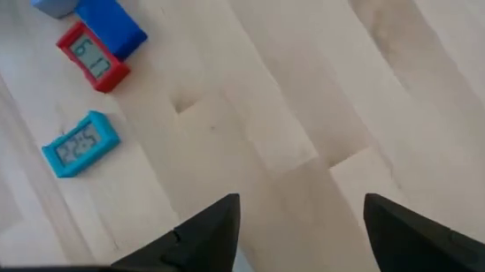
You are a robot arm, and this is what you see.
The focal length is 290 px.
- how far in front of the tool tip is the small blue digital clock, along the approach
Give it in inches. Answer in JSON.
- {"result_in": 6.2}
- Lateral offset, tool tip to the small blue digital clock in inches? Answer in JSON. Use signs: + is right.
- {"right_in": -7.8}
